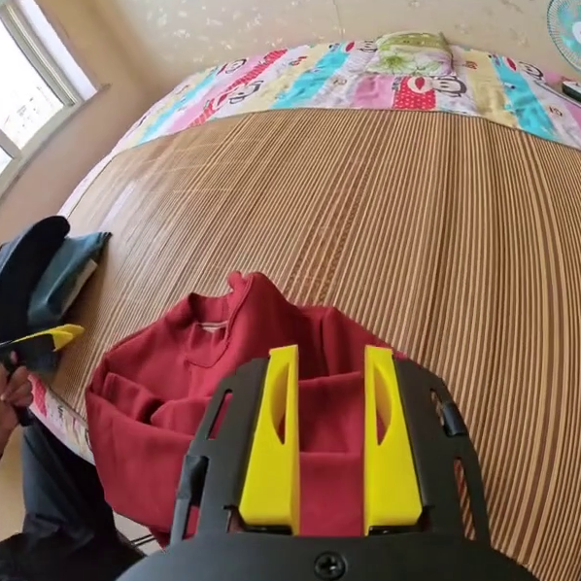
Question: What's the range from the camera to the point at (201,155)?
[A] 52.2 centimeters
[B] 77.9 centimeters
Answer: B

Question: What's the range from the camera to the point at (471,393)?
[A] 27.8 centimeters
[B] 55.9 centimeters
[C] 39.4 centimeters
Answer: A

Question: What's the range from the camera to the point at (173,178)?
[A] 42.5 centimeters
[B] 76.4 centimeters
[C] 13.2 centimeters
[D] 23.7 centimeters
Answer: B

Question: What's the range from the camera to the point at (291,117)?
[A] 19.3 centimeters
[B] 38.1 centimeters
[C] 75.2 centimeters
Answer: C

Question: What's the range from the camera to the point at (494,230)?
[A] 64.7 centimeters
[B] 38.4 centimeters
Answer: B

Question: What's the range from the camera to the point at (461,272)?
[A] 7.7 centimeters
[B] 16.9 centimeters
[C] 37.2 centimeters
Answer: C

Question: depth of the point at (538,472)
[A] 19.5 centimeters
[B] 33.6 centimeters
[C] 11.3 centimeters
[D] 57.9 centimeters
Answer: A

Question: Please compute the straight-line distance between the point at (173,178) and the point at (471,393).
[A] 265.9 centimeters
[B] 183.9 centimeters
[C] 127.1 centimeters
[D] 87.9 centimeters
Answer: D

